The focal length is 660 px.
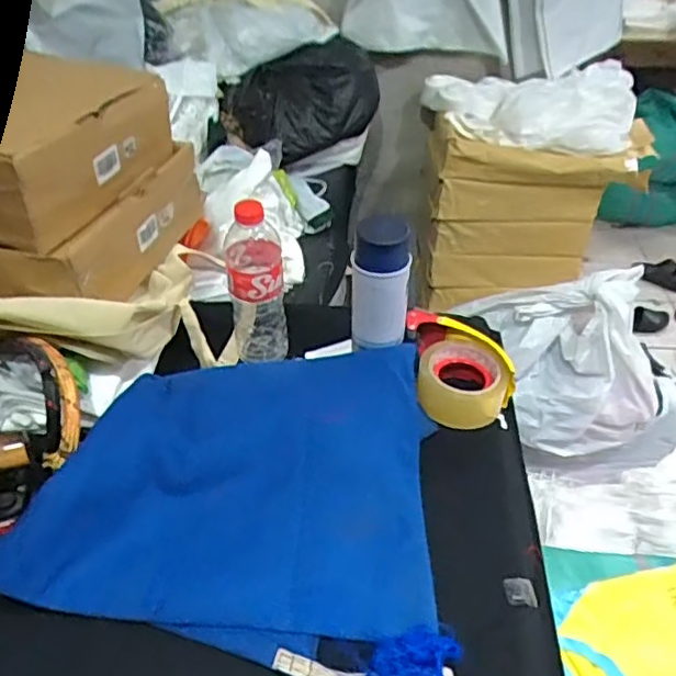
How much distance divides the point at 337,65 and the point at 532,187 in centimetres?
49.9

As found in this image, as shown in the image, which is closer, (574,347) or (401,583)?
(401,583)

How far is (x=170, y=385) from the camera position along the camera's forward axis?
27.65 inches

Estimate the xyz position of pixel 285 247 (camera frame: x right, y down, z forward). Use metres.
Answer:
(-0.081, -0.141, 1.030)

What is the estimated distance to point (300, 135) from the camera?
1315mm

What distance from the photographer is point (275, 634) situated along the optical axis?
0.544 metres

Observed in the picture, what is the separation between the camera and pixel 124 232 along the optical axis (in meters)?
0.717

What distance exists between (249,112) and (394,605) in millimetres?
985

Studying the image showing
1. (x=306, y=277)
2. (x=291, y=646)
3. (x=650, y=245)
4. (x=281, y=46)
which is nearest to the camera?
(x=291, y=646)

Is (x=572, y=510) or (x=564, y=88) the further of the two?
(x=564, y=88)

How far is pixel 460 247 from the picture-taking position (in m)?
1.389

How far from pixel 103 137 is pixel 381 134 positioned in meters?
0.916

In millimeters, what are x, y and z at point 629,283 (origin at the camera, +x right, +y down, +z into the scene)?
(548, -102, 1240)

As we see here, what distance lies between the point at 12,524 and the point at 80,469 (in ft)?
0.242

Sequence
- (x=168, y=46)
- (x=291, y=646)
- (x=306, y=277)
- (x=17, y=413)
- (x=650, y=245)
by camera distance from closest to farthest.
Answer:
(x=291, y=646)
(x=17, y=413)
(x=306, y=277)
(x=168, y=46)
(x=650, y=245)

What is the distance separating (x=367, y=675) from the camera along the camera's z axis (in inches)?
20.40

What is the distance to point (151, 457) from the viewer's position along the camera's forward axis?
0.647 meters

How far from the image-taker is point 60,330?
0.652 meters

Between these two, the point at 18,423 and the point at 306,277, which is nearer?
the point at 18,423

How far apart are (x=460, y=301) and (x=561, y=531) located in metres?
0.555

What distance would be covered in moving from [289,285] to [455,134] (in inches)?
20.47

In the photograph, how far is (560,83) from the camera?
1299 millimetres

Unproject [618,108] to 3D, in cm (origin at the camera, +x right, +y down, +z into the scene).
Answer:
(53.2, -43.6, 125.1)
